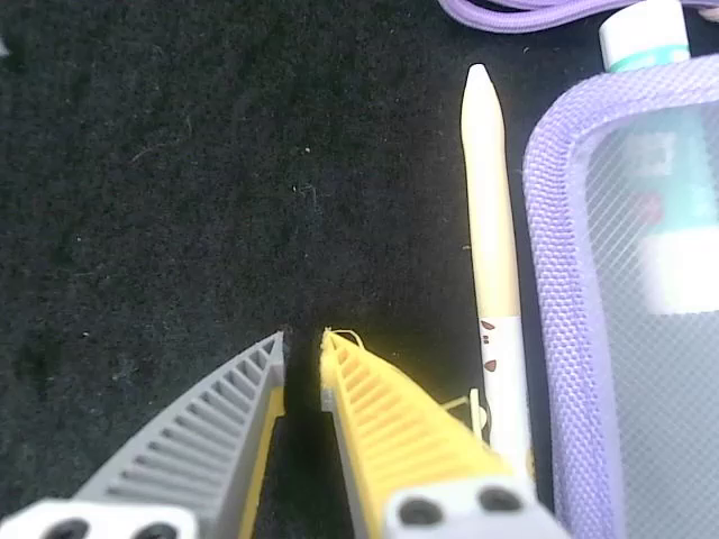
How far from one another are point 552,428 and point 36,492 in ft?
0.48

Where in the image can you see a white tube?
(643, 38)

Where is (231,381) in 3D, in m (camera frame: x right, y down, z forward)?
(-0.024, 0.025, 0.109)

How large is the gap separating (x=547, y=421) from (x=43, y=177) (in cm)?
16.3

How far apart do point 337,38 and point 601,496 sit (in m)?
0.15

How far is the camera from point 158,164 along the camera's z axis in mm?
152

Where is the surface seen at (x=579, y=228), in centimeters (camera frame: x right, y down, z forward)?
(6.5, -1.0, 14.4)

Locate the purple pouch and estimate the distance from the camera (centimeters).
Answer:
[551, 282], 14.3 centimeters

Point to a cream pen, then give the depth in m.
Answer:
(491, 225), 0.146 m

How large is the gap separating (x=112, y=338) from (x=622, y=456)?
0.15 m

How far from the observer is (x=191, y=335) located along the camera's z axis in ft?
0.49

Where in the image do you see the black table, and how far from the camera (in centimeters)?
[170, 168], 15.2 centimeters

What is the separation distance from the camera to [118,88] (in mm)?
154

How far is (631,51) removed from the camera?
148mm

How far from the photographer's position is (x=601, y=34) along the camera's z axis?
6.08 inches

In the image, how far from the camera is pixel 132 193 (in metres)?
0.15

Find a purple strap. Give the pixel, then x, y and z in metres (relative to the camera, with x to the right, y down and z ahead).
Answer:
(511, 21), at (0.050, -0.073, 0.155)

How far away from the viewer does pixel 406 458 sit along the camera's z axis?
3.48 inches

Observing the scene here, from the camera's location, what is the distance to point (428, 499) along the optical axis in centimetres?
7.5
